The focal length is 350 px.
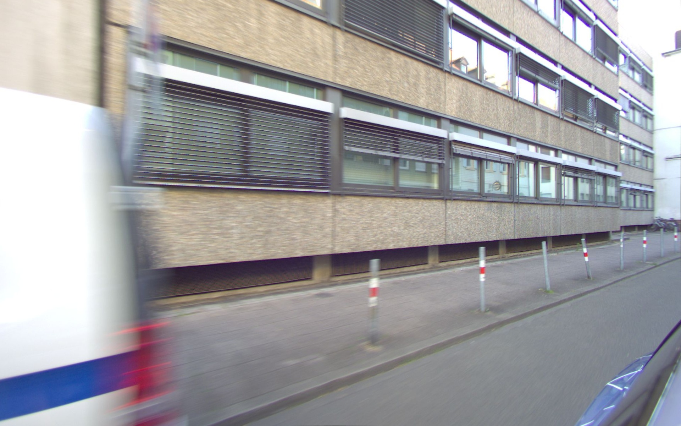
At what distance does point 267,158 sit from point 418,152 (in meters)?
3.85

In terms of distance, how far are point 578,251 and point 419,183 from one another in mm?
8067

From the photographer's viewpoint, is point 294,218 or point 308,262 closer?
point 294,218

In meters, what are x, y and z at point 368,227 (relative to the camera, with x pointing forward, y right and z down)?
(7.08, 0.66, 0.36)

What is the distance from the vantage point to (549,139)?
39.8 feet

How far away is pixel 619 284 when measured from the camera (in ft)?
24.4

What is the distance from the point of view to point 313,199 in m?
6.28

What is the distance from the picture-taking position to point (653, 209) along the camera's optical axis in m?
27.8

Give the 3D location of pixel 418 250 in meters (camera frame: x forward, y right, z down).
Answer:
(8.52, 2.00, 0.97)

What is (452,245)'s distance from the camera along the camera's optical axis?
30.6 ft

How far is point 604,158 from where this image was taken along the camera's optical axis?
50.8 feet

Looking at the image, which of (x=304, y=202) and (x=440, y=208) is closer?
(x=304, y=202)

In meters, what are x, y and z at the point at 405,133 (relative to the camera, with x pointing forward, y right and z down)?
(7.61, 1.49, -1.57)

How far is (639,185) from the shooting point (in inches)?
1006

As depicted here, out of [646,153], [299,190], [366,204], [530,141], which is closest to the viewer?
[299,190]

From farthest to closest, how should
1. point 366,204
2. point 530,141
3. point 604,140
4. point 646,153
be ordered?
point 646,153, point 604,140, point 530,141, point 366,204

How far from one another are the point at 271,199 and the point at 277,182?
297mm

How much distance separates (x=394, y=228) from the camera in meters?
7.52

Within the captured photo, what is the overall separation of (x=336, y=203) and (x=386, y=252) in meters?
2.02

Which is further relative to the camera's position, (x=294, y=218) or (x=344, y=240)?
(x=344, y=240)

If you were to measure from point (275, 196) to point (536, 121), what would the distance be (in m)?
9.80

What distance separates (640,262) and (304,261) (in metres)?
10.1

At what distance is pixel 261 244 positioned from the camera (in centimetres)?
568
